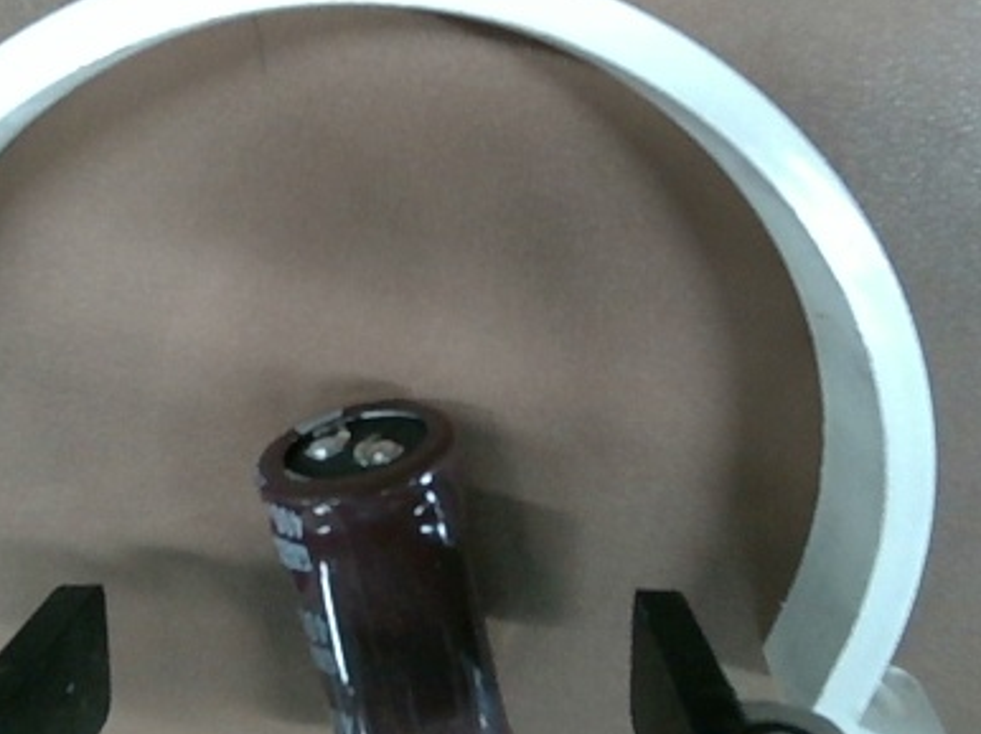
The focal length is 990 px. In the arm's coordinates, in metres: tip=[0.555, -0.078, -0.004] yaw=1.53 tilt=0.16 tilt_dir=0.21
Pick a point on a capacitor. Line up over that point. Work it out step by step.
Capacitor: at (392, 618)
Going straight down, the gripper lands at: (368, 652)
Gap right in the picture ≈ 0.005 m
Gap up in the picture ≈ 0.021 m
Picture right, in the arm's axes = (cos(yaw), sin(yaw)) = (cos(1.53), sin(1.53)) = (0.041, 0.999)
Picture up, in the arm's axes = (-sin(yaw), cos(yaw)) = (-0.999, 0.041)
Move = gap right × picture right + gap up × picture up = 0.005 × (0.041, 0.999) + 0.021 × (-0.999, 0.041) = (-0.021, 0.006) m
Target = tip + move = (0.555, -0.078) + (-0.021, 0.006) = (0.534, -0.072) m
Length of the move = √((-0.021)² + 0.006²) = 0.022 m
Already lined up (within 0.02 m)? 0.022 ≥ 0.02, so no
